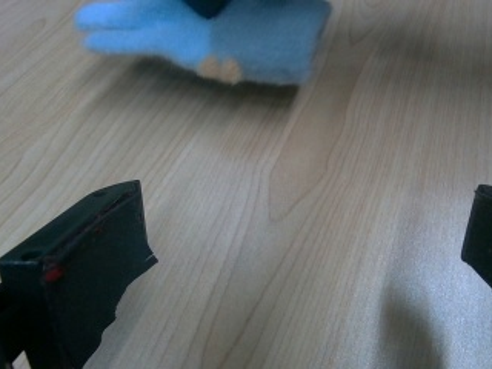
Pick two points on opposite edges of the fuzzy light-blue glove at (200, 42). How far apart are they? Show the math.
Actual size ≈ 12.2 cm
Edges: (83, 42), (317, 42)
Size in the image = 317 - 83 = 234 px
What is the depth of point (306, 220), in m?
0.133
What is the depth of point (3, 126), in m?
0.178
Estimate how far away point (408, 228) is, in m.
0.129
